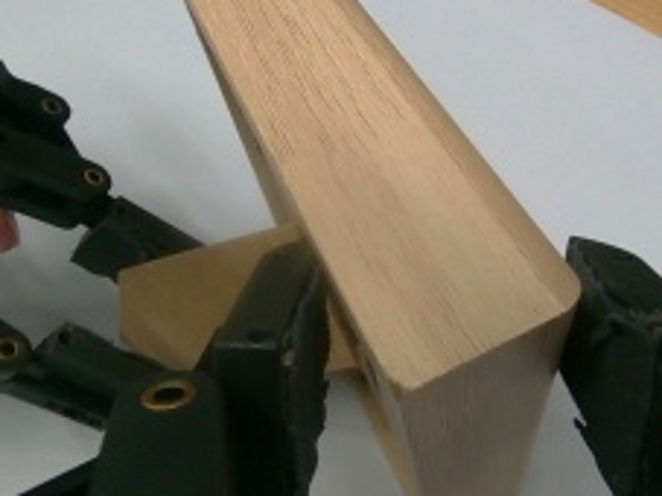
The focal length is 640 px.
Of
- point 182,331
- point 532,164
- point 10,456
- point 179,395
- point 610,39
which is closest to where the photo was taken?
point 179,395

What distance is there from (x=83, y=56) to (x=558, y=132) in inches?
8.96

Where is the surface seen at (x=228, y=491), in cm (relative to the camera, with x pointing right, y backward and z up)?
(-0.9, -5.8, -2.2)

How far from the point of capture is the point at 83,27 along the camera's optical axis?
0.34 metres

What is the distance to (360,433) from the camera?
7.55 inches

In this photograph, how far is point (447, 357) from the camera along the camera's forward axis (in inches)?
2.75

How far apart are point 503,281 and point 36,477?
0.560 ft

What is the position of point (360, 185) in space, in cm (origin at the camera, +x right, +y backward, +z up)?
(0.4, -8.7, 0.9)

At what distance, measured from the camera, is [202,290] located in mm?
168

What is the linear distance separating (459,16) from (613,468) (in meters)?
0.29

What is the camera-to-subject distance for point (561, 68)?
29.1 centimetres

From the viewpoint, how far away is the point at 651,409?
0.07m

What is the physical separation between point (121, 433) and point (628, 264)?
0.225 feet

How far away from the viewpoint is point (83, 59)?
0.32 m

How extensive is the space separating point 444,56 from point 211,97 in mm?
111

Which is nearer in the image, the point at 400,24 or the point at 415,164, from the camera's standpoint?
the point at 415,164

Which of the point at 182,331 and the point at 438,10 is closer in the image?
the point at 182,331

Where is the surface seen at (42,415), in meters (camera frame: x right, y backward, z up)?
(-0.090, -0.204, -0.053)

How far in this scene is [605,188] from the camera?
24.5 centimetres

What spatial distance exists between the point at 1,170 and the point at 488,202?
0.13m

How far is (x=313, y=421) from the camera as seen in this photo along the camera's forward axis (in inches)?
3.27

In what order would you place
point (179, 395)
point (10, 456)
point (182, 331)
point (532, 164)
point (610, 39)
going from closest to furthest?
1. point (179, 395)
2. point (182, 331)
3. point (10, 456)
4. point (532, 164)
5. point (610, 39)

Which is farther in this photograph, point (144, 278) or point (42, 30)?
point (42, 30)
